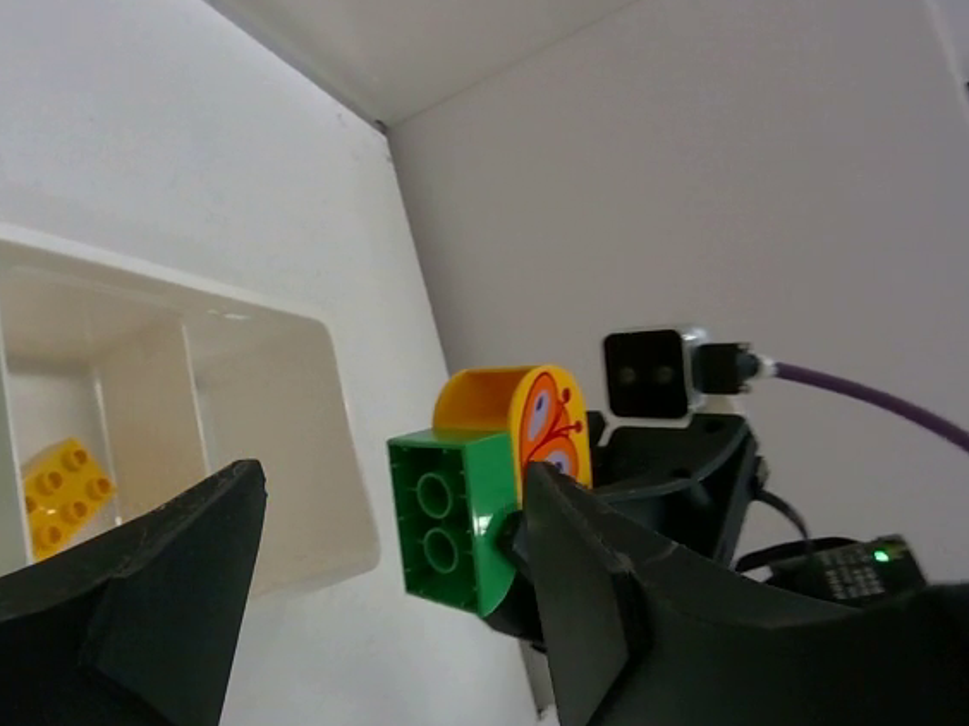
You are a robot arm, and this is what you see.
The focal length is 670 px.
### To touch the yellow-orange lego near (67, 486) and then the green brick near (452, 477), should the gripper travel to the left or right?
Right

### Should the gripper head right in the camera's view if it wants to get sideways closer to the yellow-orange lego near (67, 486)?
No

